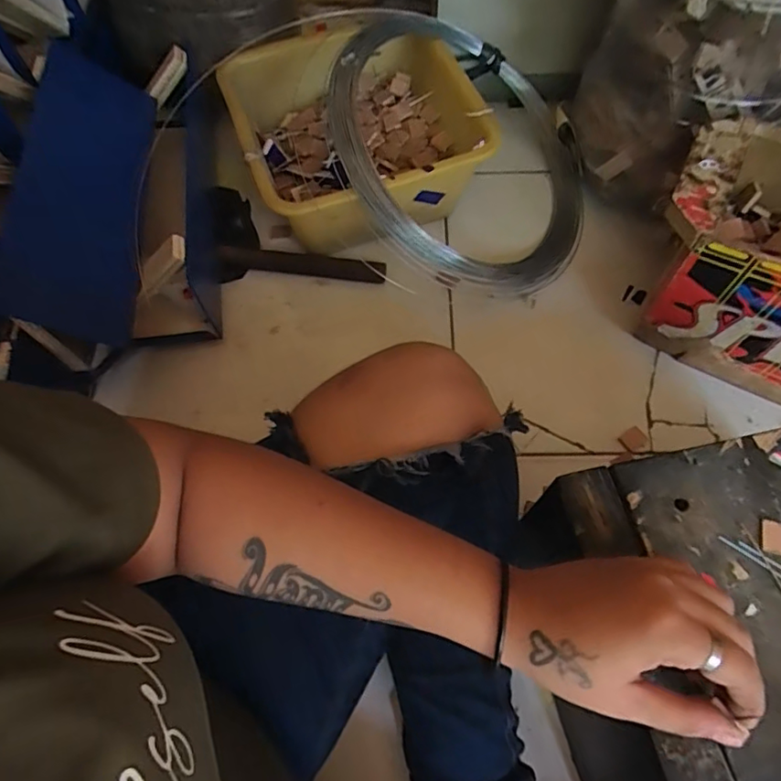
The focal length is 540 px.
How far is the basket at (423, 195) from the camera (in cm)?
65.8
